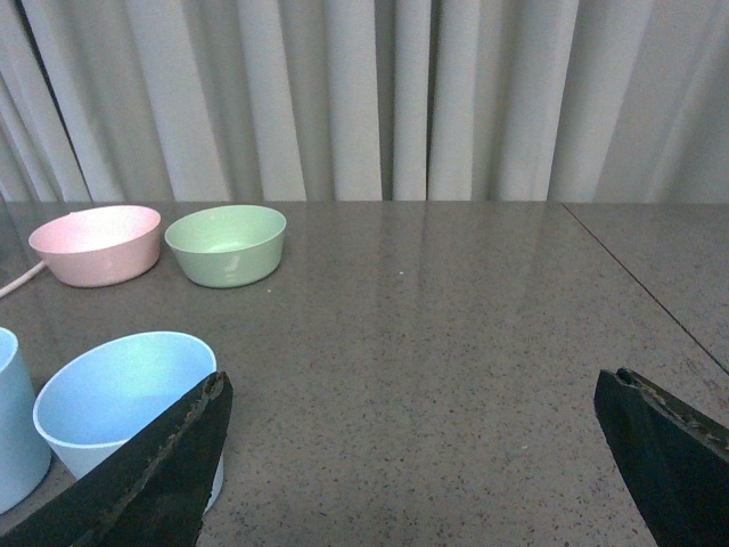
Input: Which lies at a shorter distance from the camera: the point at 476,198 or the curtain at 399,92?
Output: From the camera's viewpoint, the closer of the point at 476,198 and the curtain at 399,92 is the curtain at 399,92.
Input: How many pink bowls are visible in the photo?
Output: One
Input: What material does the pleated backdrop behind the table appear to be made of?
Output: Fabric
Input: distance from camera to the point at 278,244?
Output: The distance from the camera to the point at 278,244 is 439 mm.
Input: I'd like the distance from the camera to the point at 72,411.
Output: The estimated depth of the point at 72,411 from the camera is 214 mm.
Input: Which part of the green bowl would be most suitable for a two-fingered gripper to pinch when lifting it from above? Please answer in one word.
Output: Rim
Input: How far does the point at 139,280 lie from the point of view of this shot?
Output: The point at 139,280 sits 441 mm from the camera.
